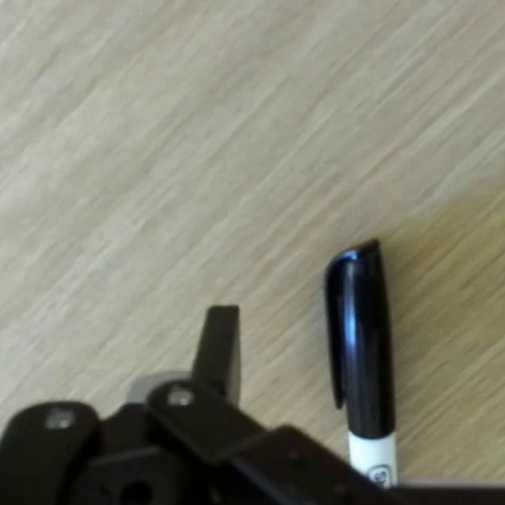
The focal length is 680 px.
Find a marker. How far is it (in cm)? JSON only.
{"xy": [357, 325], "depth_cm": 17.3}
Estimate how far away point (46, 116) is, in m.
0.172
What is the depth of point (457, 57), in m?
0.166
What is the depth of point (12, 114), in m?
0.173
